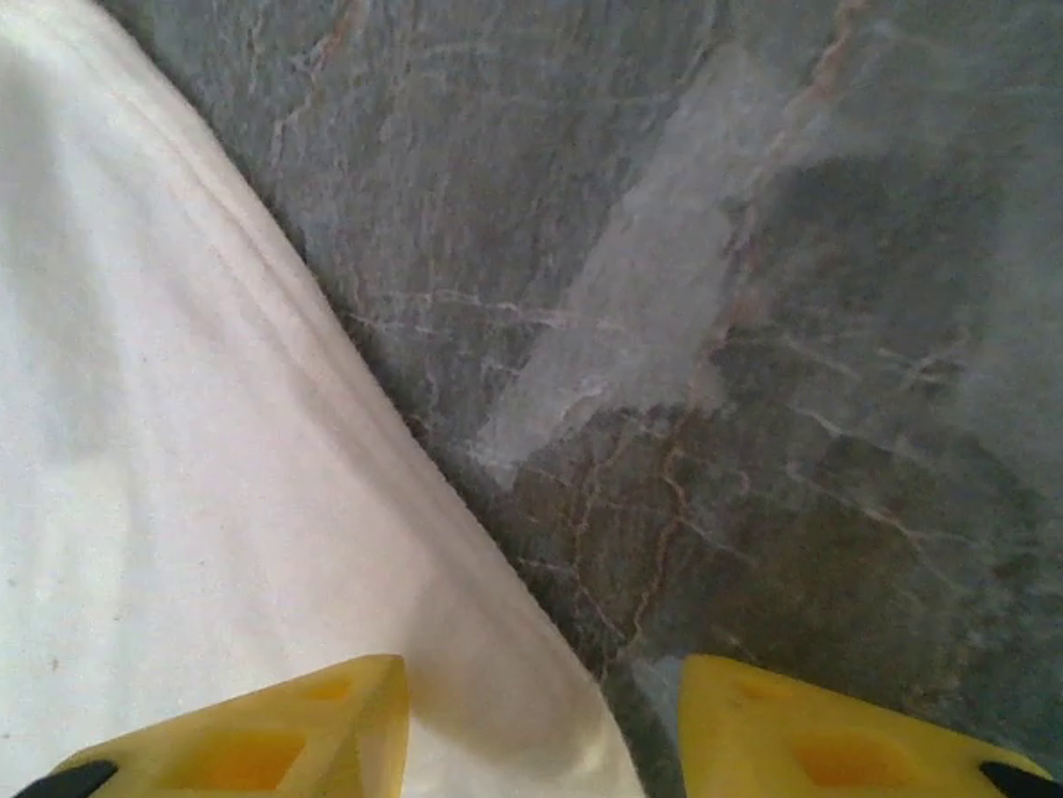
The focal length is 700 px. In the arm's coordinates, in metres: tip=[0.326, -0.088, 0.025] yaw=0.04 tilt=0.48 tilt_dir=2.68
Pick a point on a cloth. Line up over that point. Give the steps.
Cloth: pixel (140, 537)
Where the gripper would land: (564, 661)
Error right in the picture ≈ -0.086 m
Error up in the picture ≈ 0.004 m
Picture right, in the arm's axes = (cos(yaw), sin(yaw)) = (cos(0.04), sin(0.04)) = (0.999, 0.040)
Picture up, in the arm's axes = (-sin(yaw), cos(yaw)) = (-0.040, 0.999)
Move = error right * picture right + error up * picture up = -0.086 * (0.999, 0.040) + 0.004 * (-0.040, 0.999) = (-0.086, 0.001) m
New position = tip + move = (0.326, -0.088) + (-0.086, 0.001) = (0.240, -0.087) m
Length of the move = sqrt((-0.086)^2 + 0.001^2) = 0.086 m
Lined up to begin with (within 0.02 m)? 0.086 >= 0.02, so no
